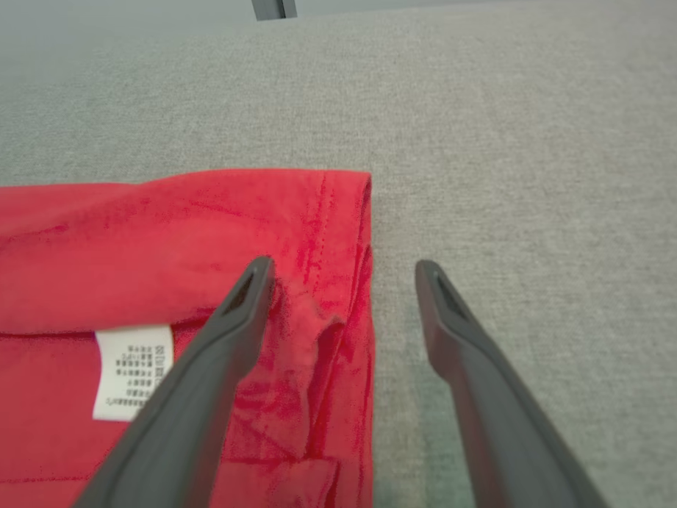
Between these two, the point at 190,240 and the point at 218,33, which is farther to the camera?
the point at 218,33

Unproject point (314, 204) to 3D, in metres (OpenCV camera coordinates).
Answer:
(-0.009, -0.018, 0.133)

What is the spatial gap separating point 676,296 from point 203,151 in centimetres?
19.9

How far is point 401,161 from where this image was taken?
0.16 metres

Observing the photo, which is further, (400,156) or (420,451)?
(400,156)

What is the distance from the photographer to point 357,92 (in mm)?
191

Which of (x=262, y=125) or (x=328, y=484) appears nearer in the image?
(x=328, y=484)

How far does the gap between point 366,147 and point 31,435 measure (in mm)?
161

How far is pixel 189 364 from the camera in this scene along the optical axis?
0.07 m

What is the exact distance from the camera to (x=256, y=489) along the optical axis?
95 millimetres

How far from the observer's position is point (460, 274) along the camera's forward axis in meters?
0.12

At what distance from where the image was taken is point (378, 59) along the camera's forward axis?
211 mm

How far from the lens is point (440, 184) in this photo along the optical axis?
14.8 centimetres

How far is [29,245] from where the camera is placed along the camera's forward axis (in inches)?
5.31

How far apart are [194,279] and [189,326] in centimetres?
1.6

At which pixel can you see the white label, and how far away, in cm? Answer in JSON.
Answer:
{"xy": [129, 370], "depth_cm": 11.4}

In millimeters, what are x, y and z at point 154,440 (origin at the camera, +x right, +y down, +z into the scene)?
(-30, 31, 59)

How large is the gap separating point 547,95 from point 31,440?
256mm
